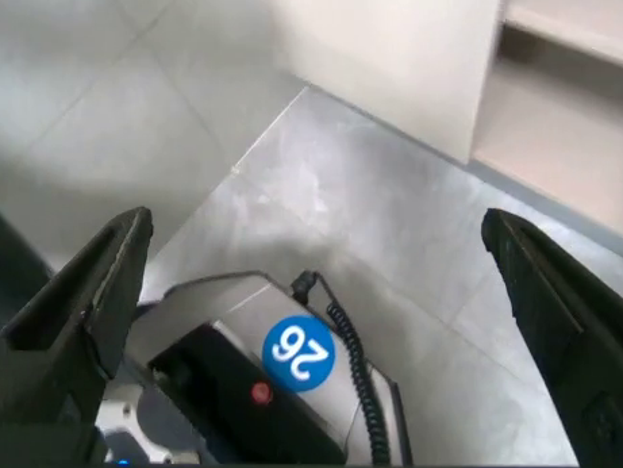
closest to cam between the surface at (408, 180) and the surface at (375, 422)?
The surface at (375, 422)
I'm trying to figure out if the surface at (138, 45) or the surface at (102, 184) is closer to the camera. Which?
The surface at (138, 45)
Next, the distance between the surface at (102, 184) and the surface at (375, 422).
Approx. 60.2cm
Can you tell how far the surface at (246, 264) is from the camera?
Approx. 87.9cm
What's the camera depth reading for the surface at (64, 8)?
Approx. 56.1cm
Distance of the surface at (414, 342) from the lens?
Approx. 75.0cm
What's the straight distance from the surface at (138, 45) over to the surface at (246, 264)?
Approx. 43.6cm
